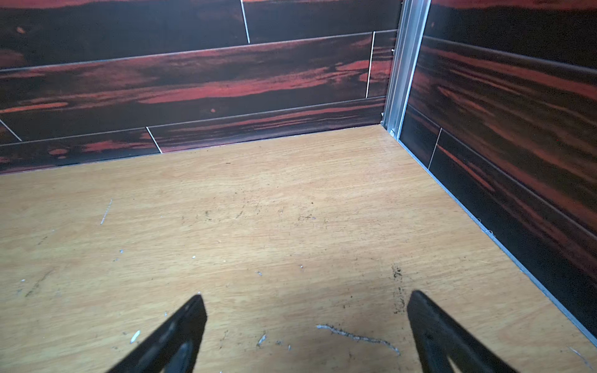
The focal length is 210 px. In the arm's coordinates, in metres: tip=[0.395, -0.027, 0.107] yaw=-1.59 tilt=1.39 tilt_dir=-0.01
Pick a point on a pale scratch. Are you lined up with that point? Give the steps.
Pale scratch: pixel (354, 338)
Spot straight below the gripper: (310, 372)
Offset right in the image ≈ 0.037 m
Offset up in the image ≈ 0.020 m
Image right, in the arm's axes = (cos(yaw), sin(yaw)) = (cos(-1.59), sin(-1.59)) = (-0.019, -1.000)
Image up, in the arm's axes = (-sin(yaw), cos(yaw)) = (1.000, -0.019)
Move = offset right · image right + offset up · image up = 0.037 · (-0.019, -1.000) + 0.020 · (1.000, -0.019) = (0.019, -0.037) m
Target = tip + move = (0.395, -0.027) + (0.019, -0.037) = (0.414, -0.064) m
Length of the move = √(0.019² + (-0.037)²) = 0.042 m
Lined up (within 0.02 m)? 0.042 ≥ 0.02, so no
